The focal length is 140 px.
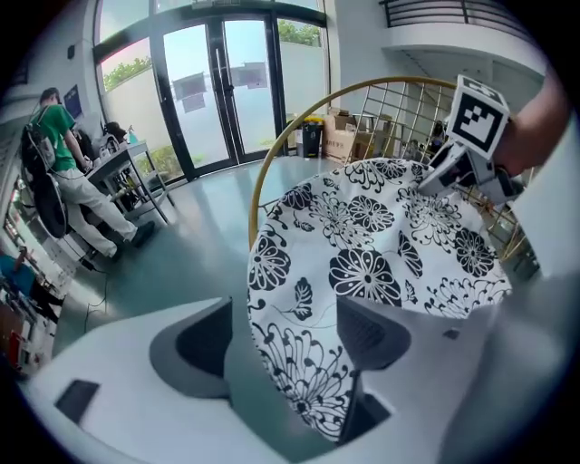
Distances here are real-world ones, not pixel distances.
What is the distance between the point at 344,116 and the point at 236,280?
2.365 metres

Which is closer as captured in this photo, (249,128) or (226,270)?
(226,270)

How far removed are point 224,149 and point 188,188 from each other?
2.543 feet

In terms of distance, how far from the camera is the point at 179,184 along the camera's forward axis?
164.9 centimetres

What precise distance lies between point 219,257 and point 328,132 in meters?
2.124

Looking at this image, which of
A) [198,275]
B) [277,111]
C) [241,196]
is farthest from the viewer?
[277,111]

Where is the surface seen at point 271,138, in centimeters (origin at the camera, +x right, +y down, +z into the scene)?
(-27.9, -147.7, 190.0)

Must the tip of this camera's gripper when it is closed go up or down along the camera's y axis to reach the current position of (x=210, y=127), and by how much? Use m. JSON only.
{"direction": "up", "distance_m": 1.491}

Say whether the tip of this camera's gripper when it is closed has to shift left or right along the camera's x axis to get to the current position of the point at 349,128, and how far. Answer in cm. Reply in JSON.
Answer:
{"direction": "right", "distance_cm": 83.2}

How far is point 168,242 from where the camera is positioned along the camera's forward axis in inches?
32.46

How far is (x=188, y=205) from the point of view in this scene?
1199 millimetres

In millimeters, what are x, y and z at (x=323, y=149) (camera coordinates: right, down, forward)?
(553, -1315, 1943)

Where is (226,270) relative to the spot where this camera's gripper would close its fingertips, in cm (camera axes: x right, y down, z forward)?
(-33.6, 14.9, 55.0)

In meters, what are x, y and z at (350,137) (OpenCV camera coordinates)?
(0.774, -1.199, 1.445)

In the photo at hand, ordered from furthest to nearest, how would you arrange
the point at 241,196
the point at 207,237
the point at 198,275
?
the point at 241,196 → the point at 207,237 → the point at 198,275

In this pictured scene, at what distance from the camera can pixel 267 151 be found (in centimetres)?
201.1

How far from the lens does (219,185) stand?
4.777ft

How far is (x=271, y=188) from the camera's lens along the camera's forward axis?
4.248ft

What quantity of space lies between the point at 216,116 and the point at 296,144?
128.9cm

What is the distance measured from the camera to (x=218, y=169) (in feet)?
6.061

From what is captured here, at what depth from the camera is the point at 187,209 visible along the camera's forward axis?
1.131 meters

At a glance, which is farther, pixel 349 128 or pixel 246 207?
pixel 349 128

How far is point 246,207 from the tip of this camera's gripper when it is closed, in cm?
106.2

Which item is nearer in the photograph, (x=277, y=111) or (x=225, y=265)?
(x=225, y=265)

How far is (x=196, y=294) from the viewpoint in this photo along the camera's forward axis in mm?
559

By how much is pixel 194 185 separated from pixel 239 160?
779mm

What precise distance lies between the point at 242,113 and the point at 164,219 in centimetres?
170.6
